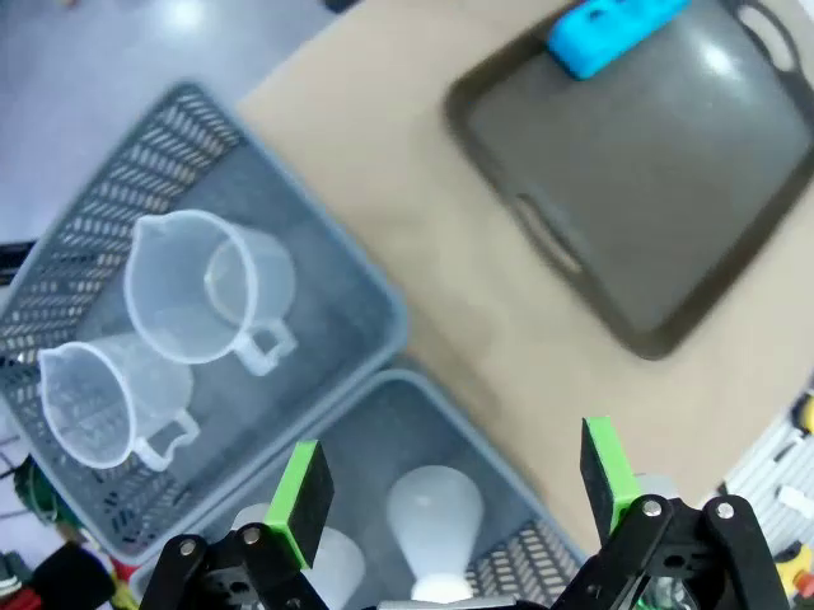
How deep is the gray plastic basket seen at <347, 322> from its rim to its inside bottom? About 0.121 meters
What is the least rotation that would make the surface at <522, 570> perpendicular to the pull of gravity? About 88 degrees
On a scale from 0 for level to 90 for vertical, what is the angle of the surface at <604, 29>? About 5 degrees
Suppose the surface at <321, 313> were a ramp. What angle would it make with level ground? About 2 degrees
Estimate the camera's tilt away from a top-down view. About 5 degrees
